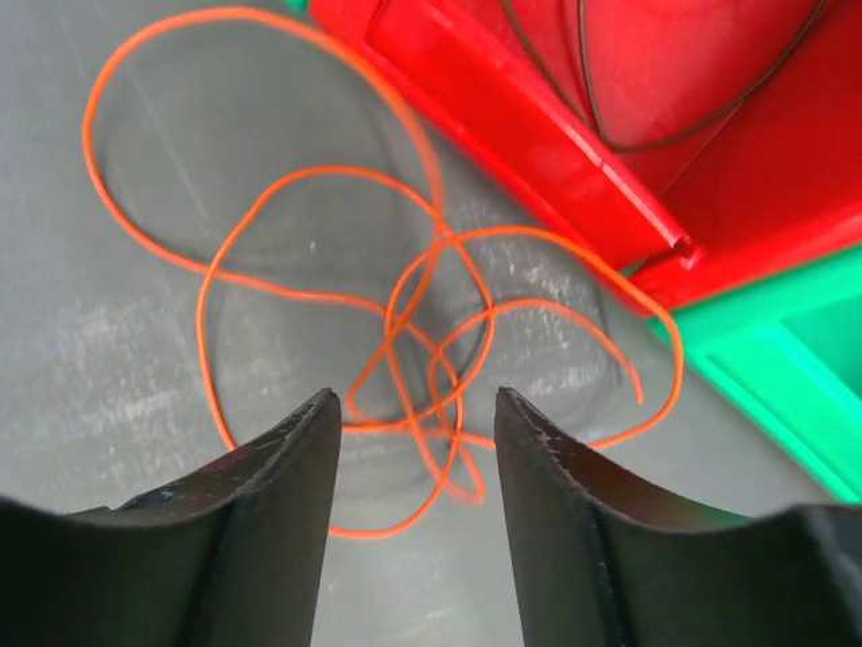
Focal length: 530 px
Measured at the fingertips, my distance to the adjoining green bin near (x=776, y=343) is 10 cm.
